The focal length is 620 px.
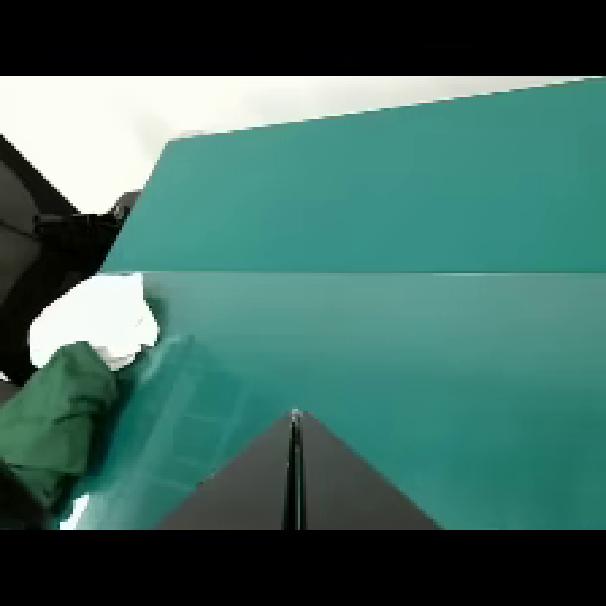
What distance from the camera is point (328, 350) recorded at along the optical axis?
2.639 feet

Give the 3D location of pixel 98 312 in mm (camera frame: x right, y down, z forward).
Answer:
(-273, -41, 1033)

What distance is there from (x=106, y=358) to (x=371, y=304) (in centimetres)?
44.7

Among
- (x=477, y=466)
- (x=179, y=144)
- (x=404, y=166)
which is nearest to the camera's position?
(x=477, y=466)

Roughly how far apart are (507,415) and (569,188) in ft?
1.05

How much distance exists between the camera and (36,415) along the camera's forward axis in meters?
0.92

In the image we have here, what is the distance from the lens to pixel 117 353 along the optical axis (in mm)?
1003

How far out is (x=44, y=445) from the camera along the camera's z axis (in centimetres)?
87.7

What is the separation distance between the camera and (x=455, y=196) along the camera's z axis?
0.85 m

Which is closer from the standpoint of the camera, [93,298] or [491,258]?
[491,258]

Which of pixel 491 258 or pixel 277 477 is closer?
pixel 277 477

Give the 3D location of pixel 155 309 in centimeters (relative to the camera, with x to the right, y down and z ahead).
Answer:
(-17.6, -4.5, 101.9)

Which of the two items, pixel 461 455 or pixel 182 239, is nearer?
pixel 461 455

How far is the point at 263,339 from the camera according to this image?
0.87 metres

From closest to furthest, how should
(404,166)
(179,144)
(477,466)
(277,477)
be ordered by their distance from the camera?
1. (277,477)
2. (477,466)
3. (404,166)
4. (179,144)

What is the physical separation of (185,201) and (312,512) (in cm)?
107.8

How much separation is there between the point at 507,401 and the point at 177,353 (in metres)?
0.48

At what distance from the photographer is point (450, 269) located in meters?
0.79

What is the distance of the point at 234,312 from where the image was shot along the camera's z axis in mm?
928

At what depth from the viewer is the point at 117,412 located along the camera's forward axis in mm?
929

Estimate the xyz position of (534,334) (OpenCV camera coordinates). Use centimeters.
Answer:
(29.9, -0.3, 68.5)

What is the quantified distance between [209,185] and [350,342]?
500 mm

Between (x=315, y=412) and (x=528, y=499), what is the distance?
0.26 meters
